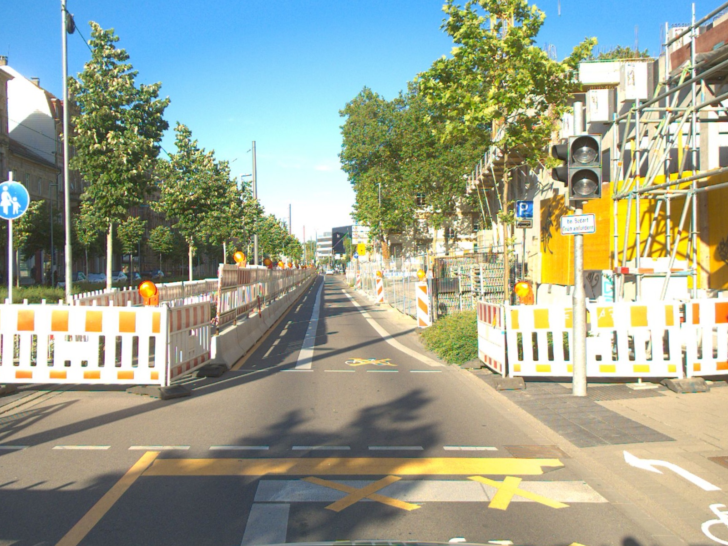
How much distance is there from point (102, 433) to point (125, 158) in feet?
29.8

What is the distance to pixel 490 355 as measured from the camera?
11166mm

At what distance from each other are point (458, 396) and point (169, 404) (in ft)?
11.6

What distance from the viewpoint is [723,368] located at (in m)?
9.28

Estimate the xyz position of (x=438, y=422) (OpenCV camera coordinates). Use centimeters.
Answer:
(77, 147, 761)

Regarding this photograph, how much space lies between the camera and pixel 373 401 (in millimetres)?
9005

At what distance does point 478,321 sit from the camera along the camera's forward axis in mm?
14035

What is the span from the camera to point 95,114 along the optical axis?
49.8 ft

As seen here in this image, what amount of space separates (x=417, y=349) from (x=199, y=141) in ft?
47.0

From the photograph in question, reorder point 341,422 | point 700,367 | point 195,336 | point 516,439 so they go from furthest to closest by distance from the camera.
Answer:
point 195,336 > point 700,367 > point 341,422 > point 516,439

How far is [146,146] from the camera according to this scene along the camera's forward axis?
15.5 m

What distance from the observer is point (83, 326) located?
892 centimetres

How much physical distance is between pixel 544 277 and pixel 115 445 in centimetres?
1390

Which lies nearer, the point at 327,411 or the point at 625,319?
the point at 327,411

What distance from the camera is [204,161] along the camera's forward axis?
83.8 feet

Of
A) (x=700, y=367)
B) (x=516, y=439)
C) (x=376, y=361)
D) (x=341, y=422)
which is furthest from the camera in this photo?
(x=376, y=361)

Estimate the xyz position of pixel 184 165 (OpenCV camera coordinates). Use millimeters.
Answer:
(-6285, -3570, 25600)

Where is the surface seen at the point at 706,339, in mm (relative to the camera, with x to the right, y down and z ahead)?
(6069, 1122, 13110)

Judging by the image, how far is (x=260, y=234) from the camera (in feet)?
183

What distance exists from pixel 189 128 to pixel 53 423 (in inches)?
788

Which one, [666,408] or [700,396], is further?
[700,396]

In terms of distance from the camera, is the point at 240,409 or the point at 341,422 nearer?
the point at 341,422

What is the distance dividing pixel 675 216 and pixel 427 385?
6.49m
